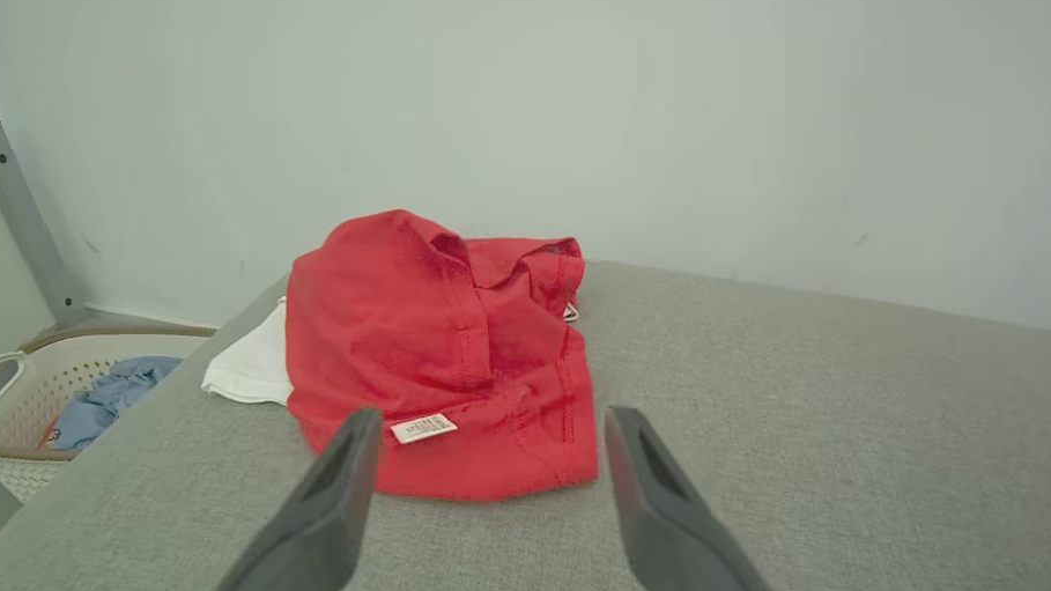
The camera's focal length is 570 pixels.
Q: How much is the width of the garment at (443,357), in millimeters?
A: Roughly 179 mm
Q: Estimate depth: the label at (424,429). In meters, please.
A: Roughly 0.275 m
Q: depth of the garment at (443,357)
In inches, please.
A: Roughly 12.3 in
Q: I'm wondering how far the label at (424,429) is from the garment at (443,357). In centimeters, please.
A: Roughly 5.3 cm
